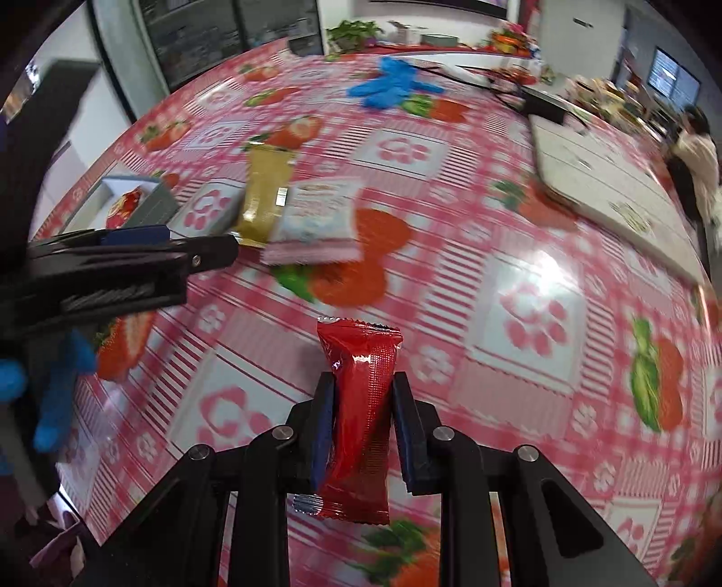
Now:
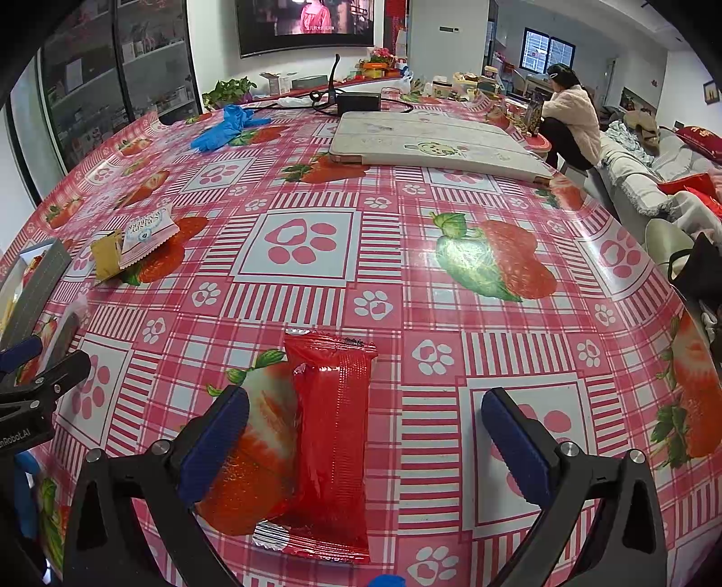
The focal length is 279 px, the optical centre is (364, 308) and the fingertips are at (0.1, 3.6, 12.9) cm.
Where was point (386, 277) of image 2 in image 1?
[598, 391]
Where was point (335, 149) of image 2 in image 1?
[548, 179]
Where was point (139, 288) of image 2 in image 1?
[314, 309]
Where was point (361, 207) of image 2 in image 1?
[584, 288]
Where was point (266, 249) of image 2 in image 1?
[503, 321]
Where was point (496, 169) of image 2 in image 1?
[673, 264]
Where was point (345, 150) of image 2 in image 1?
[559, 186]
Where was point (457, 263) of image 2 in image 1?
[639, 386]
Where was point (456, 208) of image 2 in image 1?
[645, 313]
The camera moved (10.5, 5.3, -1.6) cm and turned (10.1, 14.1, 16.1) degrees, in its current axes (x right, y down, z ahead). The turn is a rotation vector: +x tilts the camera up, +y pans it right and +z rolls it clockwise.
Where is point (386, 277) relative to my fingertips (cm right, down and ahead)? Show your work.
In image 1: (598, 391)
Lens distortion: too large to triangulate
Depth ≈ 15.4 cm
Right of the camera = (x - centre x) * depth / focal length = (386 - 364) * 15.4 / 279 = 1.2 cm
Down from the camera = (y - centre y) * depth / focal length = (277 - 308) * 15.4 / 279 = -1.7 cm
From the fingertips = (right, down, depth) - fingertips = (1.2, -1.7, 15.4) - (0.1, 3.6, 12.9) = (1.1, -5.3, 2.5) cm
Would closing now pinch that exact spot? no
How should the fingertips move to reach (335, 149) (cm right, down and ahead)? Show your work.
In image 1: (548, 179)
Lens distortion: too large to triangulate
Depth ≈ 24.1 cm
Right of the camera ≈ -2.9 cm
Down from the camera ≈ -15.6 cm
From the fingertips = (right, down, depth) - fingertips = (-2.9, -15.6, 24.1) - (0.1, 3.6, 12.9) = (-3.0, -19.2, 11.2) cm
Would closing now pinch that exact spot? no
